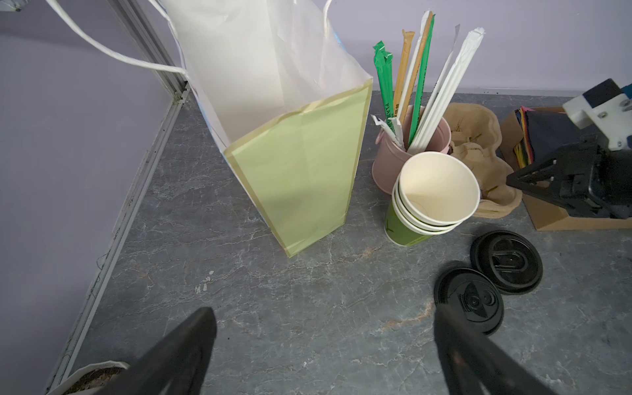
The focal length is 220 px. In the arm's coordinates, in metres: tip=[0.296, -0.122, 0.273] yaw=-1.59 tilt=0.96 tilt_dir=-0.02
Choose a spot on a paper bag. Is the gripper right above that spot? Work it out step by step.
Paper bag: at (300, 164)
Spot straight below the gripper: (316, 324)
Offset right in the picture: about -0.014 m
Offset up in the picture: about 0.108 m
Picture right, in the arm's axes = (cos(yaw), sin(yaw)) = (cos(-1.59), sin(-1.59)) = (-0.019, -1.000)
Picture up, in the arm's axes = (-sin(yaw), cos(yaw)) = (1.000, -0.019)
Move = offset right * picture right + offset up * picture up = -0.014 * (-0.019, -1.000) + 0.108 * (1.000, -0.019) = (0.108, 0.012) m
Target = tip + move = (0.296, -0.122) + (0.108, 0.012) = (0.404, -0.110) m
Length of the move = sqrt(0.108^2 + 0.012^2) = 0.109 m
Lined up (within 0.02 m)? 0.109 >= 0.02, so no
